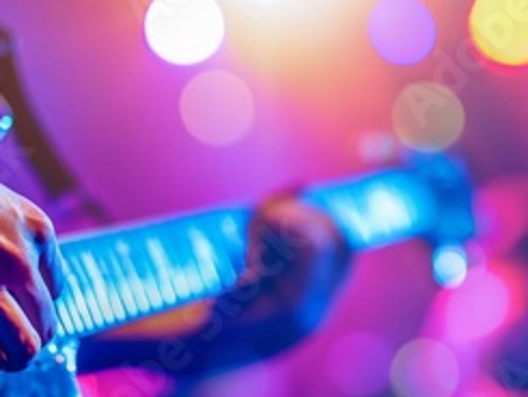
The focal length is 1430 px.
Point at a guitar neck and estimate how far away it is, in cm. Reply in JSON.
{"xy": [216, 251], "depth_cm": 117.1}
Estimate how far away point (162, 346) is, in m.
1.16
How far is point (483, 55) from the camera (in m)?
1.49
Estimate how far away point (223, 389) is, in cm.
128.7
